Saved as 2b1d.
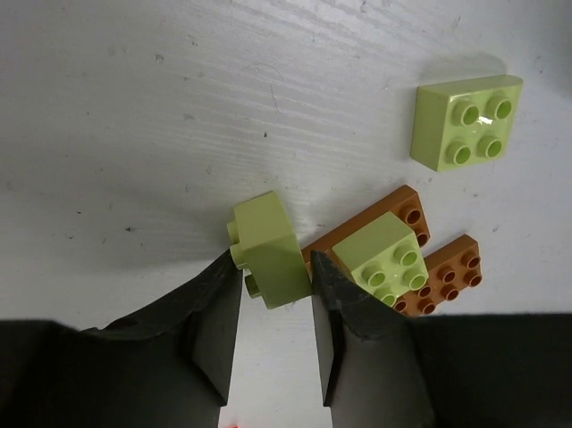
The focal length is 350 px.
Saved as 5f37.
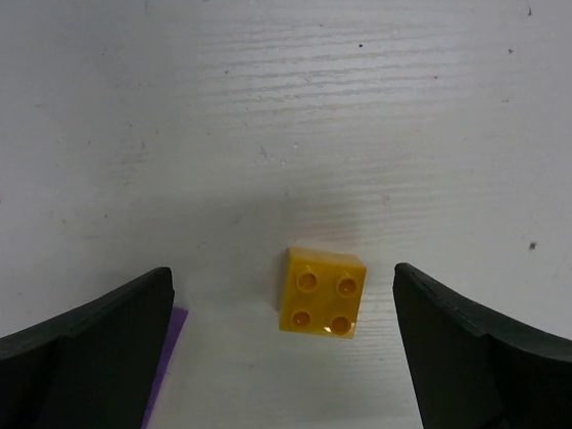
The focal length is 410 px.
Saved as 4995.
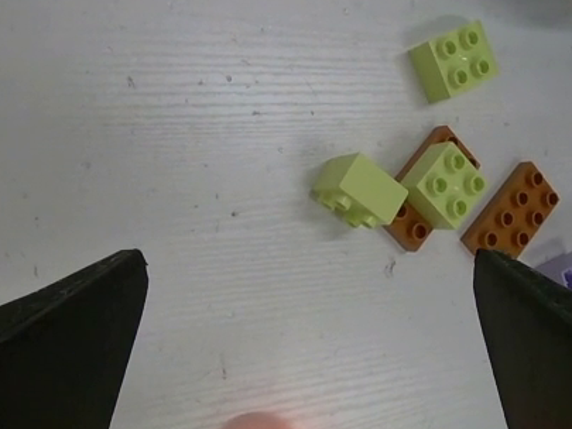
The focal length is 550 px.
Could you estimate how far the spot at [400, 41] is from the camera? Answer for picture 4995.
29.0 cm
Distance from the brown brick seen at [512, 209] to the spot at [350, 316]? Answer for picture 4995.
11.2 cm
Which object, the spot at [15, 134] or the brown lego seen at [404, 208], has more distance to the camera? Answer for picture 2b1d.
The brown lego seen at [404, 208]
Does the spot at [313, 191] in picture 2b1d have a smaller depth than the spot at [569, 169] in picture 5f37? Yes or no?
Yes
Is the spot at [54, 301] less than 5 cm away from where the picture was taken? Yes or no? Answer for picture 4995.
No
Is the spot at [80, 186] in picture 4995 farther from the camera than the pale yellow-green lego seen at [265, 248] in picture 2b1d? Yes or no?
Yes
